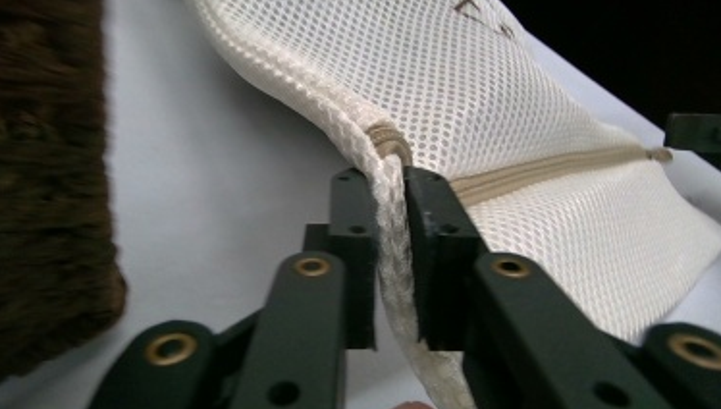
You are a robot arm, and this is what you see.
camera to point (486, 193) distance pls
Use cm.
17.6 centimeters, roughly.
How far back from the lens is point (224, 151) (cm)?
Estimated at 17.1 centimeters.
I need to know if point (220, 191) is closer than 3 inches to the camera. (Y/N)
N
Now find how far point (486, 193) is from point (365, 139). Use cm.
That's roughly 7.8 centimeters.
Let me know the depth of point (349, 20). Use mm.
The camera is 181 millimeters from point (349, 20).
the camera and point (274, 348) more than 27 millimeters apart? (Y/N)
Y
